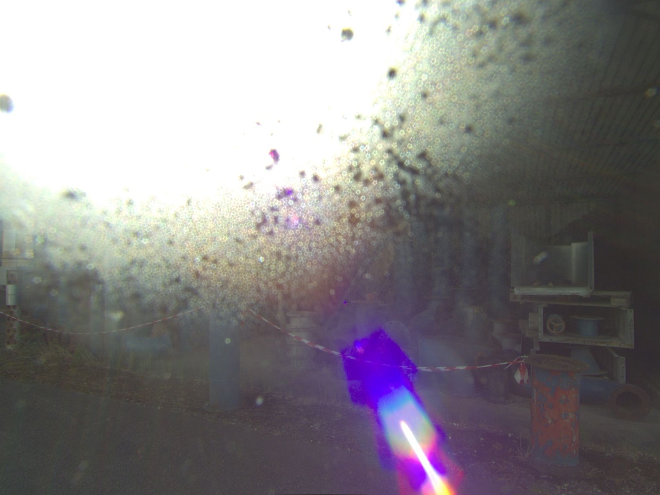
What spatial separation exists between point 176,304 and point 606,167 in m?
13.1

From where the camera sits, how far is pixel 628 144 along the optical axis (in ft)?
36.3

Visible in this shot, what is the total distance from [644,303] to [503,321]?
179 centimetres

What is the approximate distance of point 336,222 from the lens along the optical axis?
20.2 m

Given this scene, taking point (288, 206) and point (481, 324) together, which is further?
point (288, 206)

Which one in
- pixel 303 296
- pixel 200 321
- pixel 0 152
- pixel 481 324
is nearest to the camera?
pixel 481 324

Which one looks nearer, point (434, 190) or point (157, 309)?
point (157, 309)

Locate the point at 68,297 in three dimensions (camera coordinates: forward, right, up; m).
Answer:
(7.93, -5.22, -0.95)

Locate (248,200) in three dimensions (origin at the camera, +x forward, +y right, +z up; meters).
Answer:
(18.82, -3.82, 2.11)

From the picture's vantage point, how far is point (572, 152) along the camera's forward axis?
11.9 metres

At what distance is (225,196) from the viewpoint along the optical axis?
734 inches

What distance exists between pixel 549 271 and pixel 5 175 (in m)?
20.4

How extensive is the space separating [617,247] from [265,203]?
13.7m

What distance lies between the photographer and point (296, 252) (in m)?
20.9

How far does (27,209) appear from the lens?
33.8ft

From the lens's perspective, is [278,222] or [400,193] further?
[278,222]

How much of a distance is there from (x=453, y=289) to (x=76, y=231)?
10920 mm

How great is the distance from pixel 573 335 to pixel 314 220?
16409 mm

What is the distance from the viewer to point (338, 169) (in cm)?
1402

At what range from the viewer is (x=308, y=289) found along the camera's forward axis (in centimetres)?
1140

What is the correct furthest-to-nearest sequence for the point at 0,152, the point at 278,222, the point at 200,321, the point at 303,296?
the point at 278,222 → the point at 0,152 → the point at 303,296 → the point at 200,321

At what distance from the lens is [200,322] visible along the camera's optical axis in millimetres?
7320

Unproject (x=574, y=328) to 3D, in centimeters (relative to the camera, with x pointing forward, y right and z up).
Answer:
(508, 302, -97)
